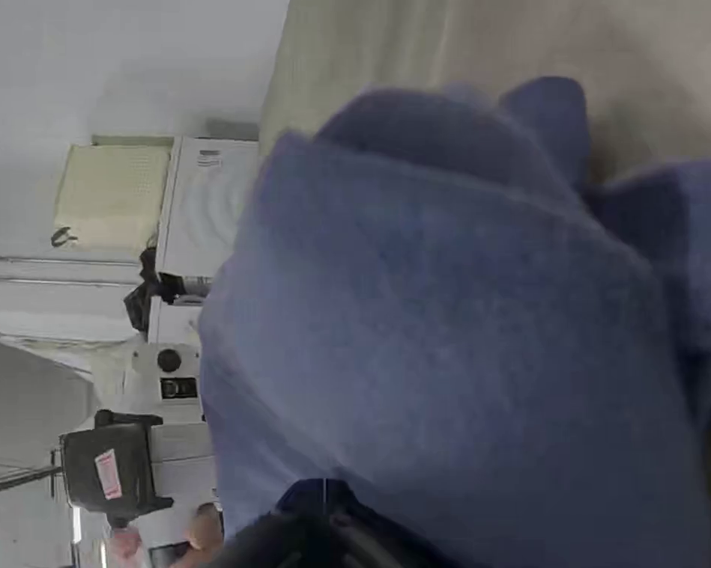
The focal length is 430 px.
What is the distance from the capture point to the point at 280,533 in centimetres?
7.6

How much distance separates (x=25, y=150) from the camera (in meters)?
1.519

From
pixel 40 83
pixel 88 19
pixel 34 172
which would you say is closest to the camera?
pixel 88 19

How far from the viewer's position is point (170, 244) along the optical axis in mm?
1308

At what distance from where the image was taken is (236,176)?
1.447 m

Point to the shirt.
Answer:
[428,308]

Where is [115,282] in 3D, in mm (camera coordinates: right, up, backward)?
(-1274, 16, -2026)

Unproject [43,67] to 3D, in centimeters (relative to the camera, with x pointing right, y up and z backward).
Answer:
(-108.9, 78.5, -111.2)

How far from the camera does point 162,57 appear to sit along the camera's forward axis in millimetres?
1204

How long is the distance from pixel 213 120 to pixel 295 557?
67.98 inches

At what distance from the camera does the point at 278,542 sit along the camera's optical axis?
7.4cm

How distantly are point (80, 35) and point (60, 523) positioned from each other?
5.735 metres

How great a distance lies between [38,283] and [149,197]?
42.39 inches

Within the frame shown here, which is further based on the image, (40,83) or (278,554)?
(40,83)

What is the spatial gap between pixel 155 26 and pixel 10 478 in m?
5.653

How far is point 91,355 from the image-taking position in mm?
1350

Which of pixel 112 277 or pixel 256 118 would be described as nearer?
pixel 256 118

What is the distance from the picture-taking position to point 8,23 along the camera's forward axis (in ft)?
2.911
